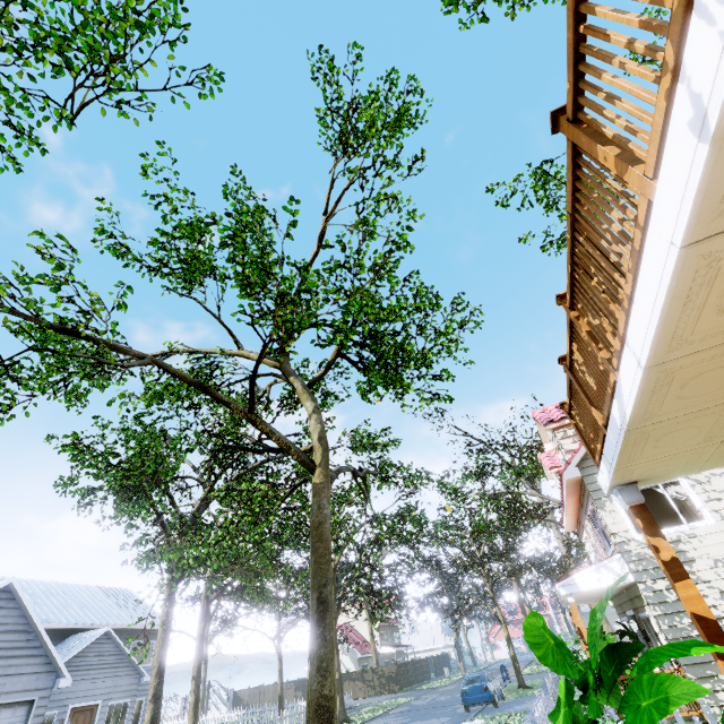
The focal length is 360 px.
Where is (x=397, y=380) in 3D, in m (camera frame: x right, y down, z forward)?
(1.05, 0.55, 10.70)

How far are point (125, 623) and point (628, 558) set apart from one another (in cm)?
2940

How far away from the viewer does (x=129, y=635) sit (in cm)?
2441

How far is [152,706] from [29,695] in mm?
4861

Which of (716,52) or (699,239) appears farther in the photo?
(699,239)

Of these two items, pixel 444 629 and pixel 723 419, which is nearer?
pixel 723 419

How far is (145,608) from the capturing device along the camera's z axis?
27.8 meters

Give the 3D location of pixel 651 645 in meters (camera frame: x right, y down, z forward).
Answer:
(8.96, 8.78, 11.22)

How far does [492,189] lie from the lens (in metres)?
14.6

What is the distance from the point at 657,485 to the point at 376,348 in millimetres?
9504

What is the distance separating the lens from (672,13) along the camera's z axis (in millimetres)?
1271

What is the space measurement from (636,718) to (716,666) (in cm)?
1135

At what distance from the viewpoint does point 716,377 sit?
2539mm

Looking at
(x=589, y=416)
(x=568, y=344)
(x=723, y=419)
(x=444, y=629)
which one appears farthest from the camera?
(x=444, y=629)

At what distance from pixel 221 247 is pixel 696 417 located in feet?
23.6

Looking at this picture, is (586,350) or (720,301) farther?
(586,350)

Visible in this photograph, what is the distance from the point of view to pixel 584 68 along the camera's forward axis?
74.3 inches

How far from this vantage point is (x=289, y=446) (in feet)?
28.1

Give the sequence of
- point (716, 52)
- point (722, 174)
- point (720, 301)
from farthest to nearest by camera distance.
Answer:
point (720, 301) → point (722, 174) → point (716, 52)

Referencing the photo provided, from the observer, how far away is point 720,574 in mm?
9344

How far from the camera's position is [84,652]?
19.4 m

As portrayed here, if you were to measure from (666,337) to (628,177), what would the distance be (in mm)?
938

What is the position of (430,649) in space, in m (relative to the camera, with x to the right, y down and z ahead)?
(11.05, 46.50, 58.47)
